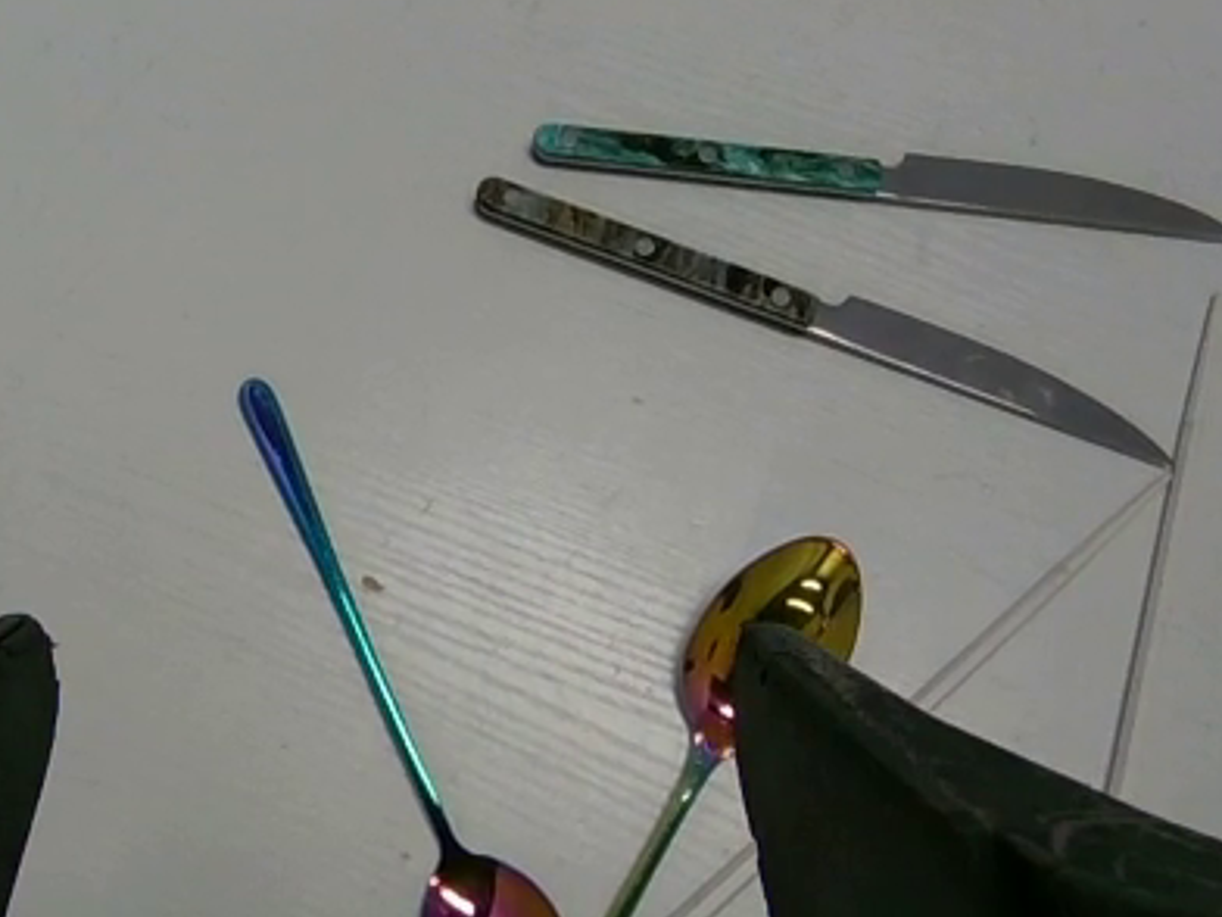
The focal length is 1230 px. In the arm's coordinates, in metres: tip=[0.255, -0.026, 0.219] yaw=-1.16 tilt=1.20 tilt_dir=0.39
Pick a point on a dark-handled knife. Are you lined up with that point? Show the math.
Dark-handled knife: at (868, 329)
Going straight down, the gripper lands at: (376, 795)
Error right in the picture ≈ 0.154 m
Error up in the picture ≈ 0.147 m
Picture right, in the arm's axes = (cos(yaw), sin(yaw)) = (cos(-1.16), sin(-1.16)) = (0.399, -0.917)
Picture up, in the arm's axes = (-sin(yaw), cos(yaw)) = (0.917, 0.399)
Move = error right * picture right + error up * picture up = 0.154 * (0.399, -0.917) + 0.147 * (0.917, 0.399) = (0.196, -0.083) m
New position = tip + move = (0.255, -0.026) + (0.196, -0.083) = (0.451, -0.109) m
Distance to move = sqrt(0.196^2 + (-0.083)^2) = 0.213 m
Lined up (within 0.02 m)? 0.213 >= 0.02, so no
